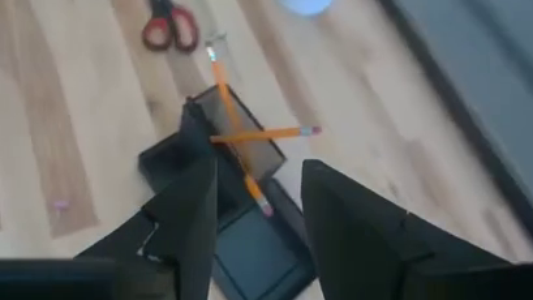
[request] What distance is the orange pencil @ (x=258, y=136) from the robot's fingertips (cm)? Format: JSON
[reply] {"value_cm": 30.0}
